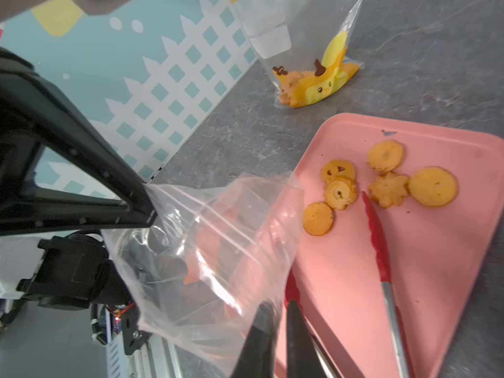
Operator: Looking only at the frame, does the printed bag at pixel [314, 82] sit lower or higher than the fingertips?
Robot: Higher
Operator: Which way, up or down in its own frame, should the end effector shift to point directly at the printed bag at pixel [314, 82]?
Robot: up
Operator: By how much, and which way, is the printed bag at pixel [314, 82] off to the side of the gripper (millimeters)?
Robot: 52 right
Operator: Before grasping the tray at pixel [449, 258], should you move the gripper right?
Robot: Yes
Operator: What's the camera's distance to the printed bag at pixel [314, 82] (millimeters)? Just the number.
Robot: 359
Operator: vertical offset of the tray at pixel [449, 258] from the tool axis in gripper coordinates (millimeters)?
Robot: 55 down
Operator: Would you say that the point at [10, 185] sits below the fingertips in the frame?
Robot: No
